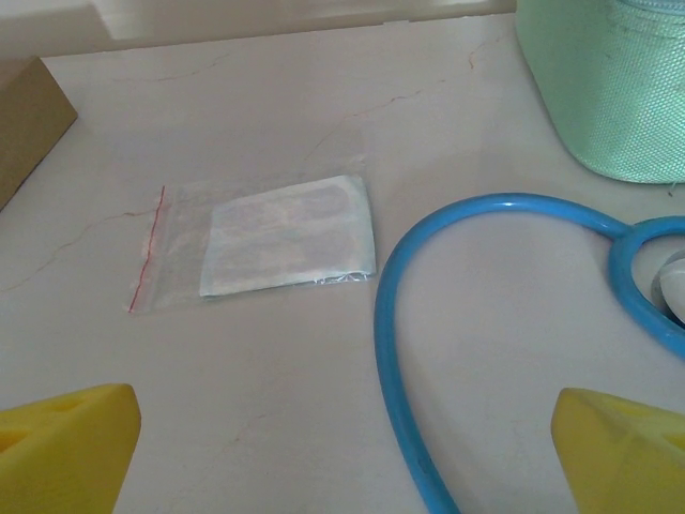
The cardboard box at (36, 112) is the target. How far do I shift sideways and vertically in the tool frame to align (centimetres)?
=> Left 22.9 cm and up 2.9 cm
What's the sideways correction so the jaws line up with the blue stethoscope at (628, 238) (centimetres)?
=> Right 12.4 cm
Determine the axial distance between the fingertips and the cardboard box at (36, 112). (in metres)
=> Around 0.253 m
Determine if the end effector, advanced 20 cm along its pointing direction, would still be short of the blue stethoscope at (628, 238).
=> Nope
